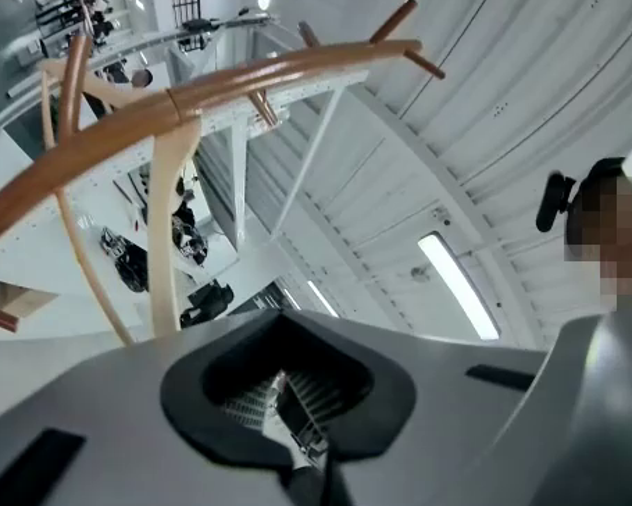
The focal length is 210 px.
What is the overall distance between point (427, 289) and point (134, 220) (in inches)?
111.50

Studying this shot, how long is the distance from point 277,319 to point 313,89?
2.204ft

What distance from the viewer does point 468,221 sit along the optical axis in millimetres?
1418

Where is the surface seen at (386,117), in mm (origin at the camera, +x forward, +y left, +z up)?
(1411, -592, 1022)

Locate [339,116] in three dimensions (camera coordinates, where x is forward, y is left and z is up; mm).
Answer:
(1821, -280, 1343)

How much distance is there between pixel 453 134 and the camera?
4.174 feet

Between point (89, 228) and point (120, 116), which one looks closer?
point (120, 116)

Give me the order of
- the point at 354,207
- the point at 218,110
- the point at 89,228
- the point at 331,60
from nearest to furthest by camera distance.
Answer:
1. the point at 331,60
2. the point at 218,110
3. the point at 89,228
4. the point at 354,207

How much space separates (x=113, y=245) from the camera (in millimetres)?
858

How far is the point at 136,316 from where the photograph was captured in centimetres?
160.0

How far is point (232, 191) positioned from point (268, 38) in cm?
72.6

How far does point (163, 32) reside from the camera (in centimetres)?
37.4

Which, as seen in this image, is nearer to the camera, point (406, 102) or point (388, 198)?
point (406, 102)

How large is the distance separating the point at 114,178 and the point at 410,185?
6.796ft

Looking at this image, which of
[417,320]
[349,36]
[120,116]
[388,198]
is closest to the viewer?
[120,116]

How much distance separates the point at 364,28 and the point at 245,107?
1.579m

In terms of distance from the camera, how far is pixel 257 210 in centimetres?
214.0

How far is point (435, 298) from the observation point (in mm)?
2498

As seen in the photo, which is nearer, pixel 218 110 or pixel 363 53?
pixel 363 53

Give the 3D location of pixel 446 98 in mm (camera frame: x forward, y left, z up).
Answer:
(1124, -959, 1006)

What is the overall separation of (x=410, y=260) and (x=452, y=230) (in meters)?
0.724

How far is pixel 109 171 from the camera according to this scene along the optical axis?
27.8cm

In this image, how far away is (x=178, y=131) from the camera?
0.428 ft
